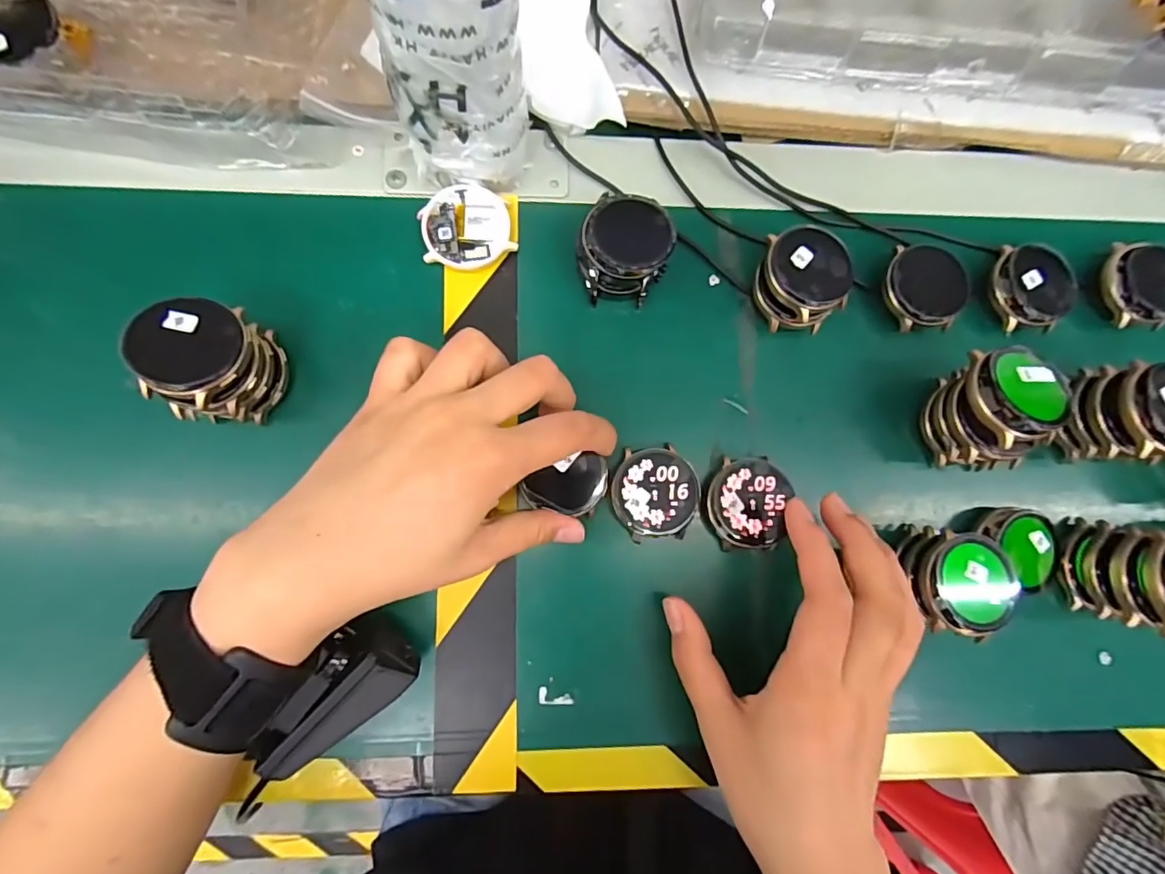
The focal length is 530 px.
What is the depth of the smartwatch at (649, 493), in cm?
26.8
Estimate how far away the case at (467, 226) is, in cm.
27.9
